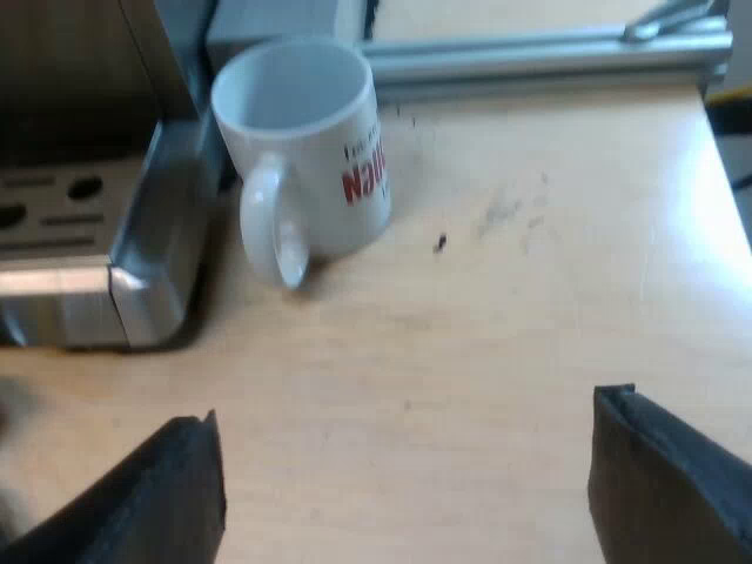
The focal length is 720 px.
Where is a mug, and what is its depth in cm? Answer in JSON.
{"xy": [313, 153], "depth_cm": 34.3}
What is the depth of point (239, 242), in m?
0.423
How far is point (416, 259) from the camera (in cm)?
40.1
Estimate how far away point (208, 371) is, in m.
0.368
